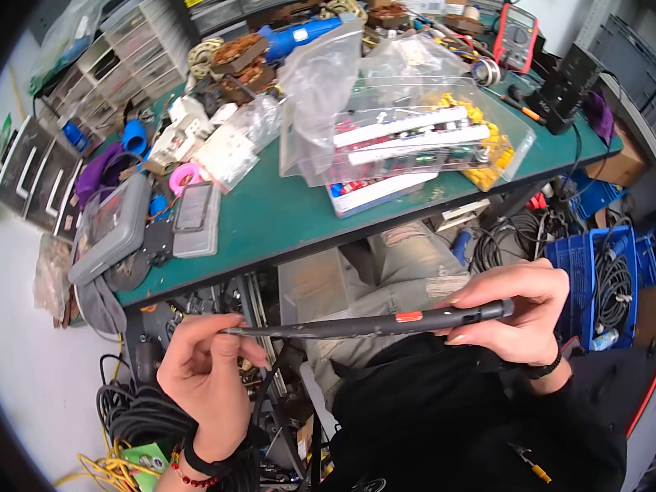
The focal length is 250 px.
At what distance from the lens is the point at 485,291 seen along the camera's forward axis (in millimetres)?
120

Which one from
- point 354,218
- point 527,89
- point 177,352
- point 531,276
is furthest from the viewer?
point 527,89

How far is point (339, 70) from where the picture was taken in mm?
176

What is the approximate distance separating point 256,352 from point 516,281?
18.8 centimetres

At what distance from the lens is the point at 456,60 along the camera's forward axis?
11.09 inches

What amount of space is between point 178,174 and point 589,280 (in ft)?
4.158

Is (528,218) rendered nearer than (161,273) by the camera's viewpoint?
No

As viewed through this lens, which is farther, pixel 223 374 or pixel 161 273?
pixel 161 273

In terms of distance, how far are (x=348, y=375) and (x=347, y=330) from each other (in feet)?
1.003

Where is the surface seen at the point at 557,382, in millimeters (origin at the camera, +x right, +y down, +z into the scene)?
(312, 196, 199)

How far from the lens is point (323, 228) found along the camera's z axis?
295mm

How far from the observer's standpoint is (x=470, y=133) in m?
0.201

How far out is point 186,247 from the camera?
286 mm

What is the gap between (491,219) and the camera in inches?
38.05

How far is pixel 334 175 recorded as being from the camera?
0.241 m

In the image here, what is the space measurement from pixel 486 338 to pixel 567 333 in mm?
1119

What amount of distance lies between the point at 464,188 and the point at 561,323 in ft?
3.408

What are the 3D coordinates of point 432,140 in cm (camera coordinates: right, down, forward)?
(9.7, -9.9, 20.8)

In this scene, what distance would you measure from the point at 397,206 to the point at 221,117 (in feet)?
1.036

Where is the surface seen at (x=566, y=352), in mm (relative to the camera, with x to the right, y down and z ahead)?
(861, 407, 545)

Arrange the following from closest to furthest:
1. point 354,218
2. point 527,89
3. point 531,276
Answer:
point 531,276 → point 354,218 → point 527,89

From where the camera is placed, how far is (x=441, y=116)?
217 millimetres
